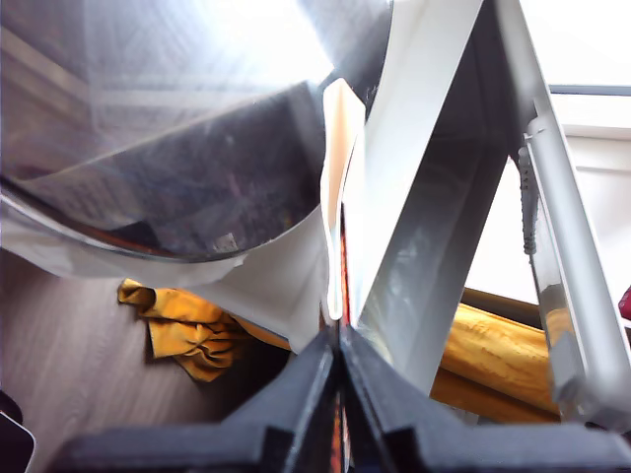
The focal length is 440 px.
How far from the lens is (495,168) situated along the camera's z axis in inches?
21.46

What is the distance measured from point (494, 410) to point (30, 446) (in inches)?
40.15

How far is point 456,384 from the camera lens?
3.980 feet

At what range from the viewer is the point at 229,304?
359mm

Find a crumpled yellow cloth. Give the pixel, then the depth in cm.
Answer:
(182, 326), 108.2 cm

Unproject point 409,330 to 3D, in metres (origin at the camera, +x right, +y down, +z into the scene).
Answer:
(0.089, 0.092, 0.478)

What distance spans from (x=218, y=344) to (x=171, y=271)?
1024 mm

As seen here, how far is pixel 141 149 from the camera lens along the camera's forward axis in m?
0.157

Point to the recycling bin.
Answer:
(434, 197)

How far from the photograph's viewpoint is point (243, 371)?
134.2cm

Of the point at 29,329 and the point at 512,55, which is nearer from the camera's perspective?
the point at 512,55

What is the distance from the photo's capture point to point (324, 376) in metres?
0.101

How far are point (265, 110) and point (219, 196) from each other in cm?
4.6

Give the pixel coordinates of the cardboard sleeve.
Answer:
[334,197]

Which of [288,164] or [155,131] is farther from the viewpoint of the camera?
[288,164]

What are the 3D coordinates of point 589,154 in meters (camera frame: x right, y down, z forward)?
(0.571, -0.199, 0.978)

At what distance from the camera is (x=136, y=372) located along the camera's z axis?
102.2cm

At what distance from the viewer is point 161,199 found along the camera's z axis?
0.168 metres

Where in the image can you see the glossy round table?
[149,148]

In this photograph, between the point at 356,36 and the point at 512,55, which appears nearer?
the point at 356,36

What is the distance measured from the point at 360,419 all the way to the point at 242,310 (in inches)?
10.42
